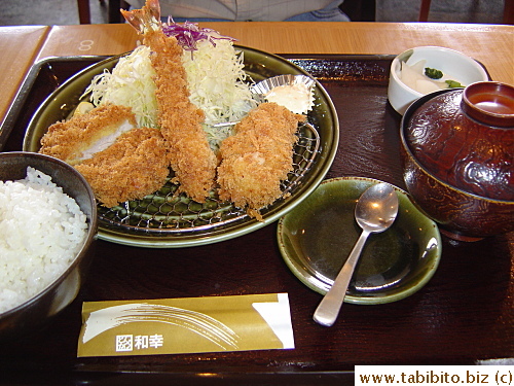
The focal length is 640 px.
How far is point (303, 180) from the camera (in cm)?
48.9
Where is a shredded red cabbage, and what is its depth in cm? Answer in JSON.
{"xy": [191, 34], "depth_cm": 56.8}
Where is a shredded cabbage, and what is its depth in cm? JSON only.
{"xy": [202, 80], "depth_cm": 56.7}
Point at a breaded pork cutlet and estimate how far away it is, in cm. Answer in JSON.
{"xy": [258, 156], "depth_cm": 48.8}
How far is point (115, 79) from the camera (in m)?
0.559
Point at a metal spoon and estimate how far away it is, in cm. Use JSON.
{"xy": [369, 221], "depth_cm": 47.3}
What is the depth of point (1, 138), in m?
0.536
